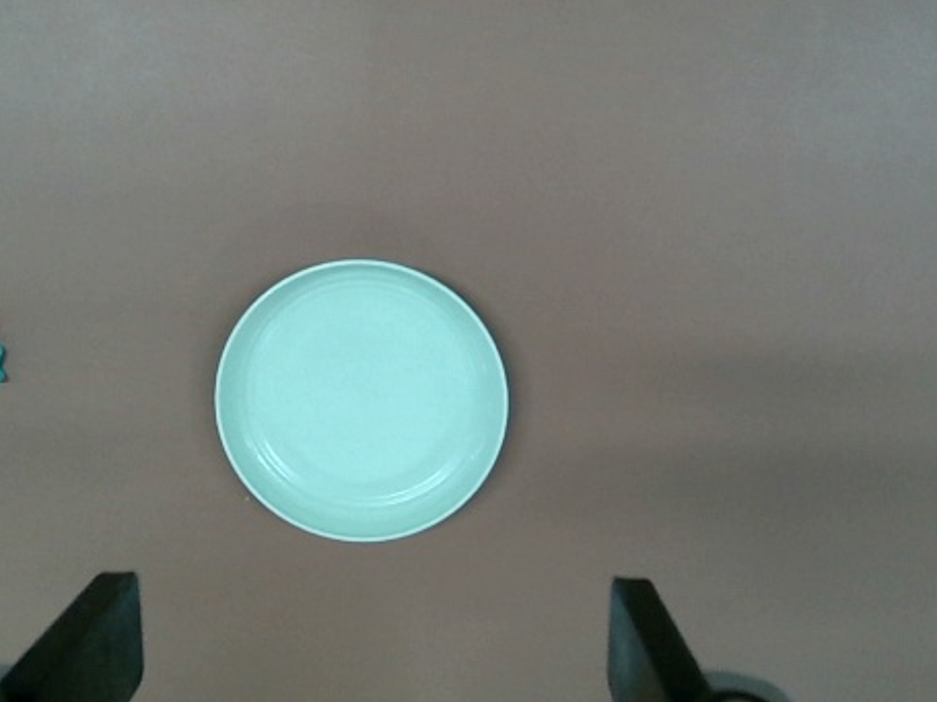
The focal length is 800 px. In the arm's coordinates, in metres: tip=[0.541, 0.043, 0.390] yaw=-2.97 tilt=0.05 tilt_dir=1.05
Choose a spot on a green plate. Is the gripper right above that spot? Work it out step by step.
Green plate: at (359, 383)
Spot straight below the gripper: (430, 308)
Offset right in the image ≈ -0.050 m
Offset up in the image ≈ -0.054 m
Image right, in the arm's axes = (cos(yaw), sin(yaw)) = (cos(-2.97), sin(-2.97)) = (-0.985, -0.171)
Image up, in the arm's axes = (-sin(yaw), cos(yaw)) = (0.171, -0.985)
Move = offset right × image right + offset up × image up = -0.050 × (-0.985, -0.171) + (-0.054) × (0.171, -0.985) = (0.040, 0.062) m
Goal = tip + move = (0.541, 0.043) + (0.040, 0.062) = (0.581, 0.105) m
Length of the move = √(0.040² + 0.062²) = 0.074 m
Lined up (within 0.02 m)? 0.074 ≥ 0.02, so no
